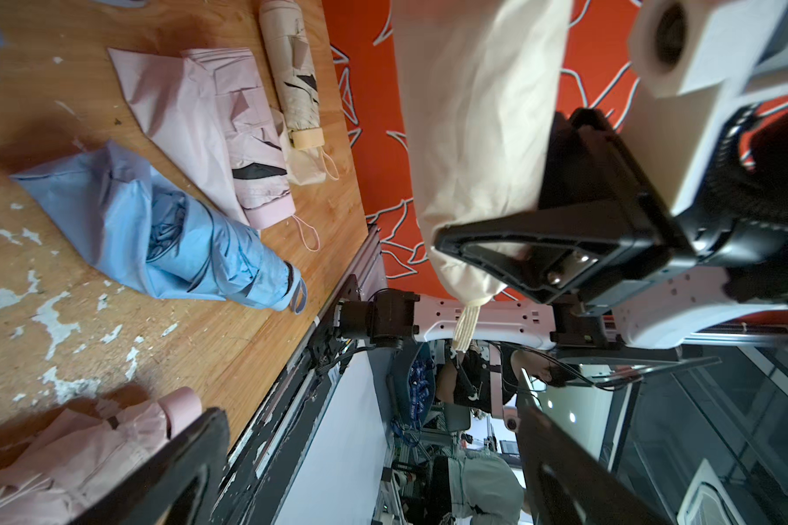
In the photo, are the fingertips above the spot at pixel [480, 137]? No.
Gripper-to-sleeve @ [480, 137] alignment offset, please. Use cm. It needs 4.2 centimetres right and 7.4 centimetres up.
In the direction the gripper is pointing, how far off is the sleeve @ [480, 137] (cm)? About 6.0 centimetres, forward only.
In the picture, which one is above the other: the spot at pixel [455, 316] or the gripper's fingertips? In the picture, the spot at pixel [455, 316] is above the gripper's fingertips.
